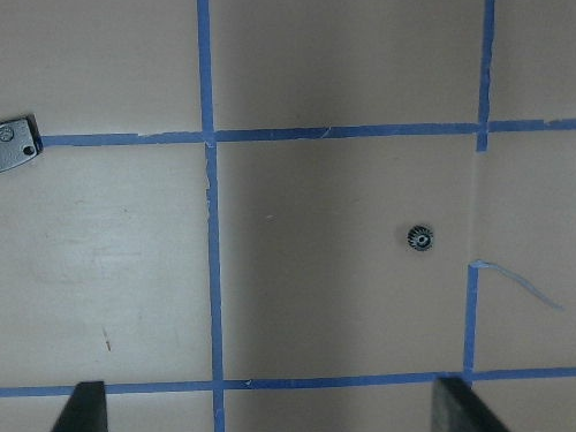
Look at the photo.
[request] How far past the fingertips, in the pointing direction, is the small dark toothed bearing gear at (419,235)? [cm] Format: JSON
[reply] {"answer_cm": 32.5}
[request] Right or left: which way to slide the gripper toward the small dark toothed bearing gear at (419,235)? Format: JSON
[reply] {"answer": "right"}
